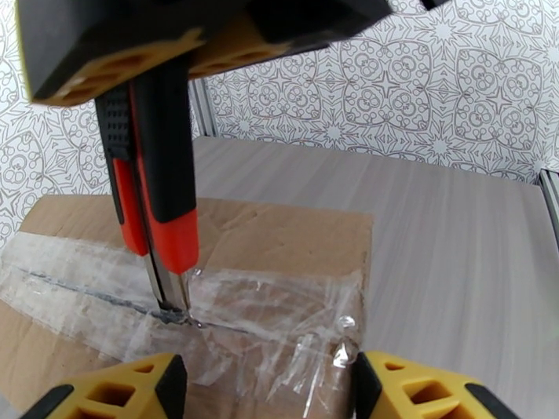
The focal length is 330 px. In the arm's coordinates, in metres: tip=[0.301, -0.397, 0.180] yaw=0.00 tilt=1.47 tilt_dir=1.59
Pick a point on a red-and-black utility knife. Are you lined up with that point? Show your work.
Red-and-black utility knife: at (158, 194)
Where the gripper would land if it went straight down: (268, 372)
Error right in the image ≈ -0.019 m
Error up in the image ≈ 0.019 m
Image right, in the arm's axes = (cos(yaw), sin(yaw)) = (cos(0.00), sin(0.00)) = (1.000, 0.000)
Image up, in the arm's axes = (-sin(yaw), cos(yaw)) = (0.000, 1.000)
Move = error right * image right + error up * image up = -0.019 * (1.000, 0.000) + 0.019 * (0.000, 1.000) = (-0.019, 0.019) m
Goal = tip + move = (0.301, -0.397) + (-0.019, 0.019) = (0.282, -0.378) m
Distance to move = sqrt((-0.019)^2 + 0.019^2) = 0.027 m
Lined up (within 0.02 m)? 0.027 >= 0.02, so no
